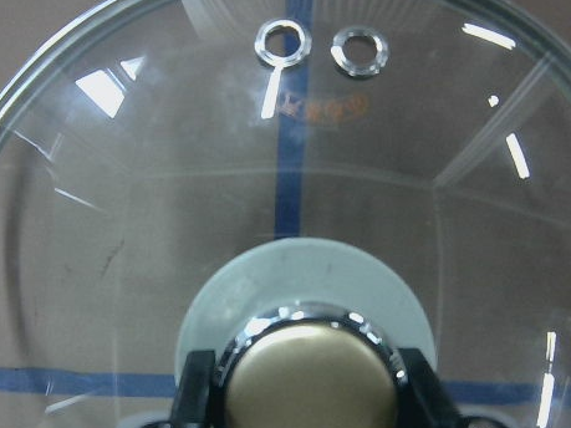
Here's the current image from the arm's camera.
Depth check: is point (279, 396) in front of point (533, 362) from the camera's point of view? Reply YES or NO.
YES
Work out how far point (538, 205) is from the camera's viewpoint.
It's roughly 226 mm from the lens.
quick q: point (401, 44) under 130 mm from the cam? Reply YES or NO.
NO
